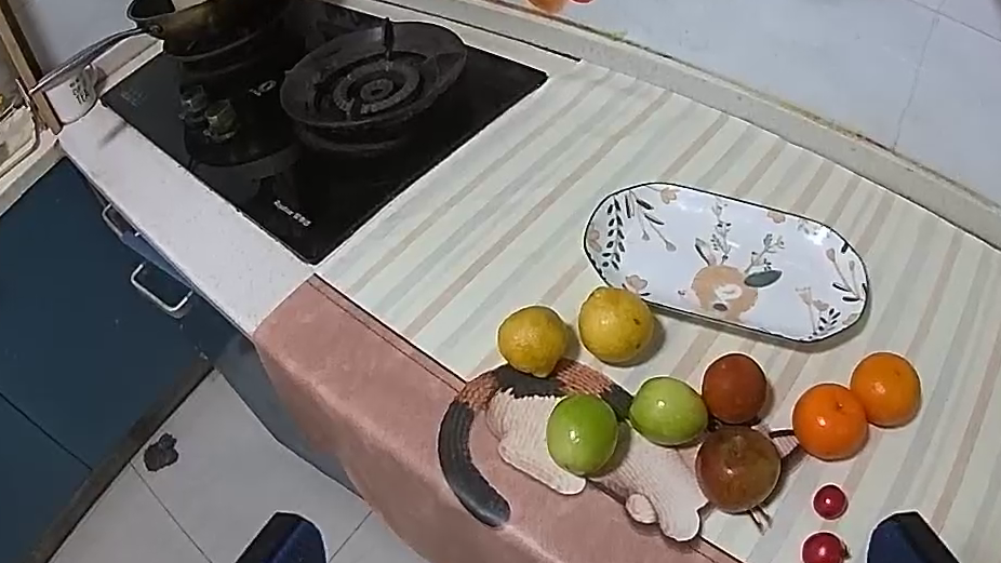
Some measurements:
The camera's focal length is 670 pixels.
What distance separates the green apple located at (670, 416) from the camera (inches)?
19.9 inches
Okay, and how long is the oval floral plate (inches)?
11.1 inches
Before I do anything, I need to know how wide the yellow lemon located at (532, 337) is. [inches]
2.2 inches
Quick one: is the green apple located at (670, 416) under 1 inch wide?
no
depth check: the oval floral plate vs the yellow lemon located at (532, 337), which is farther
the oval floral plate
